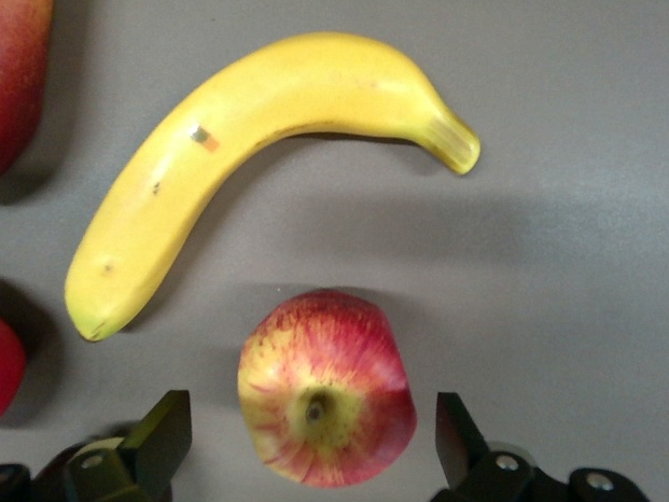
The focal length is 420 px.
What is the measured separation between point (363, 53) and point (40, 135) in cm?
15.5

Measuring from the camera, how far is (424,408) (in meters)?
0.21

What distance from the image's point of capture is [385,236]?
19.7 centimetres

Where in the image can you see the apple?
(323, 388)

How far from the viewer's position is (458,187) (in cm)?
19.4

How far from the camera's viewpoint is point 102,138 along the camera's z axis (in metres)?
0.20

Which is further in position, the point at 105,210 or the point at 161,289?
the point at 161,289

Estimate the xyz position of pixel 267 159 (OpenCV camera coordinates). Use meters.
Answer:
(-0.031, -0.042, 0.196)

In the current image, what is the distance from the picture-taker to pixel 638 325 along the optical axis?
0.20 metres

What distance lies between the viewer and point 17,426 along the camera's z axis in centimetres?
21.1

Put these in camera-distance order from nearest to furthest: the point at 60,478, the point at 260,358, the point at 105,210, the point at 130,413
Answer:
1. the point at 60,478
2. the point at 260,358
3. the point at 105,210
4. the point at 130,413

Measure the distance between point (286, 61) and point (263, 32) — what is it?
0.04 meters

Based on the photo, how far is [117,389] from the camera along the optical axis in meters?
0.21

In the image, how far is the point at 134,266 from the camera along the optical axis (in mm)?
168

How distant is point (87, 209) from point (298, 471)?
154 mm

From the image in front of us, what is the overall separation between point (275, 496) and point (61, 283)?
0.496 ft

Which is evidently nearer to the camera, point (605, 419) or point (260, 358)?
point (260, 358)

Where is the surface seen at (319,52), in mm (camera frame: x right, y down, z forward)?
(-6, -75, 158)

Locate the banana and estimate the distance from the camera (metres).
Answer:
(250, 152), 0.167 metres
